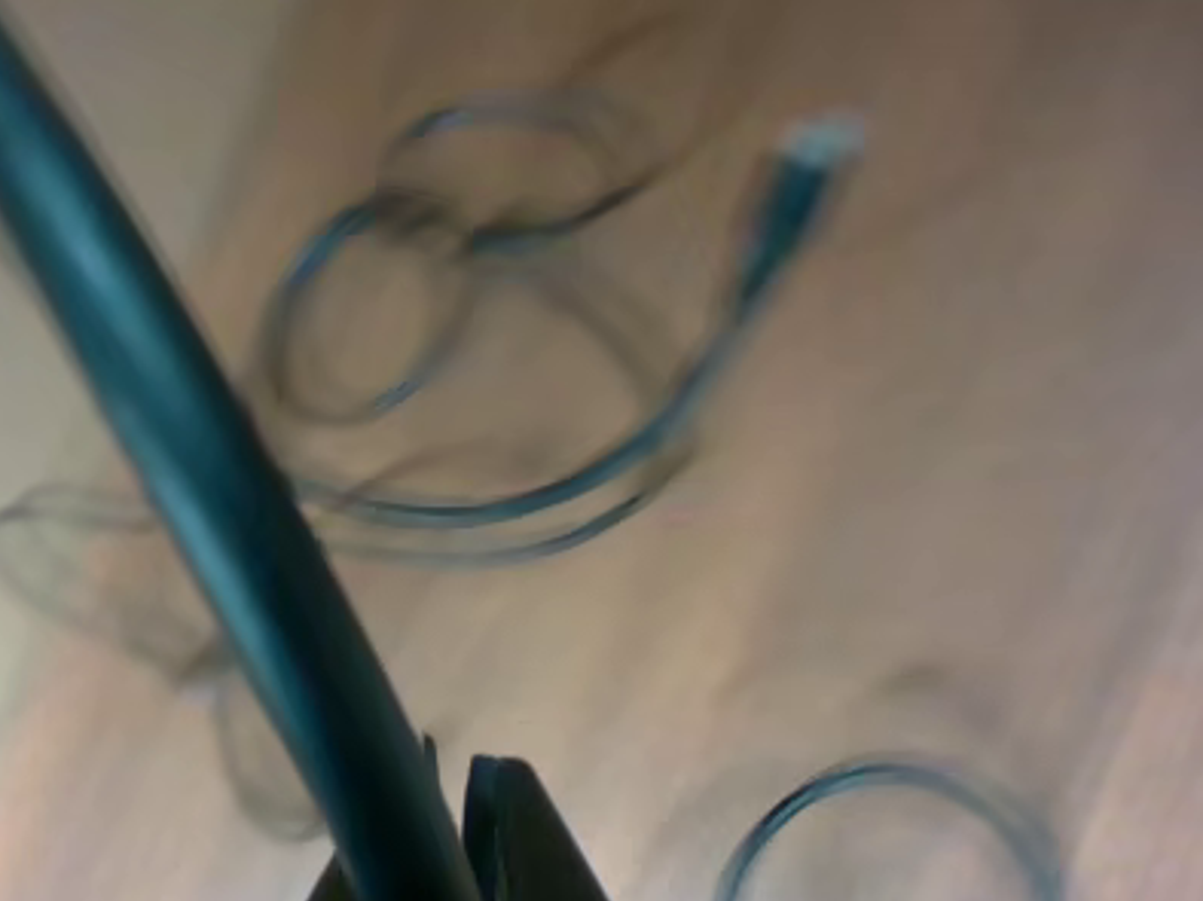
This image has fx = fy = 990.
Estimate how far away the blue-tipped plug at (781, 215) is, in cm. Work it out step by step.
Physical size ≈ 8.3 cm
Endpoints: (735, 296), (838, 116)
Apparent size = √((838 − 735)² + (296 − 116)²) = 207 px
Depth = focal length × physical size / apparent size = 990 × 8.3 / 207 = 39.7 cm
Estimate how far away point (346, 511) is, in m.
0.496
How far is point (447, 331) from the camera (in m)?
0.485
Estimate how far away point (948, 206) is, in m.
0.365
